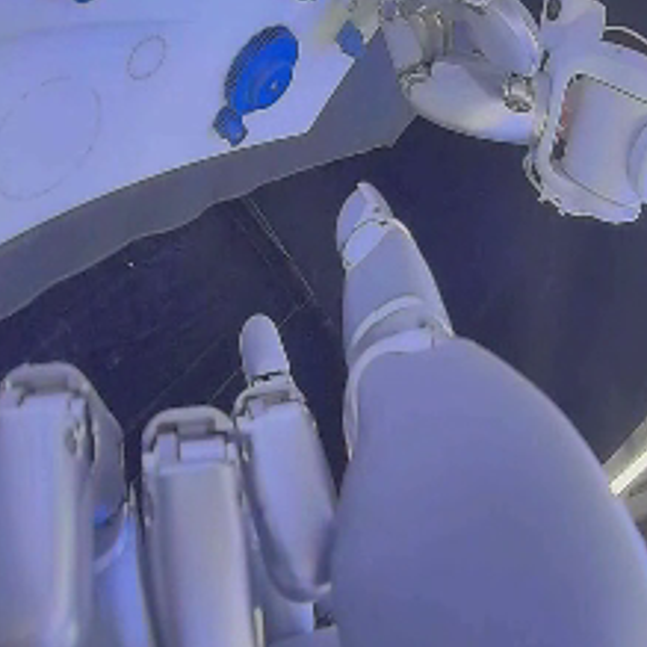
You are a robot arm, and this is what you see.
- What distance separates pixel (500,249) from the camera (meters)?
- About 1.058 meters.
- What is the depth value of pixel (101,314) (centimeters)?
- About 70.5 centimeters.
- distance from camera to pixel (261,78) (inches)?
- About 10.6 inches.
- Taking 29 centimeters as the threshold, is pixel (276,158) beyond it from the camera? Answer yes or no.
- Yes.
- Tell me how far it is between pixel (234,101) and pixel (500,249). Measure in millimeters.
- About 966 millimeters.
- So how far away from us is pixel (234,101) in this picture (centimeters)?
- About 27.4 centimeters.
